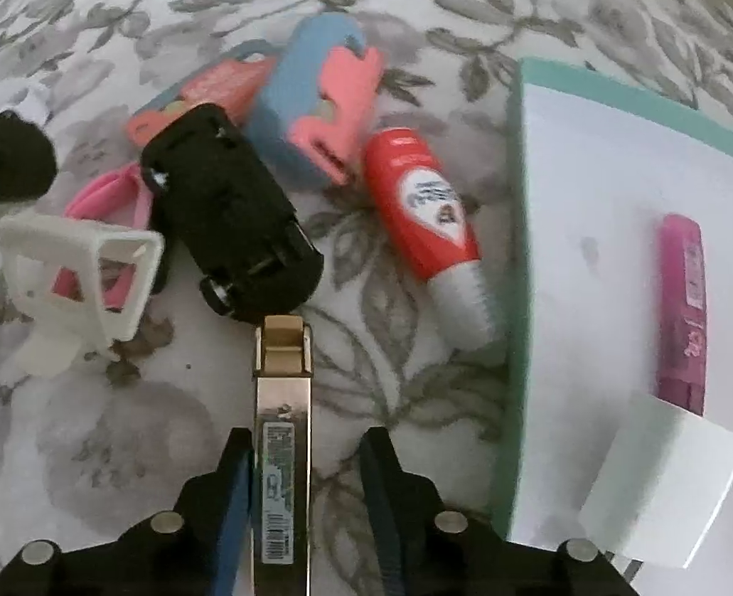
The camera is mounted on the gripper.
depth reading for the surface at <367, 348> (m) = 0.13
pixel of the gold case = <283, 464>
line length the surface at <141, 119> to the surface at <434, 345> (m) = 0.13
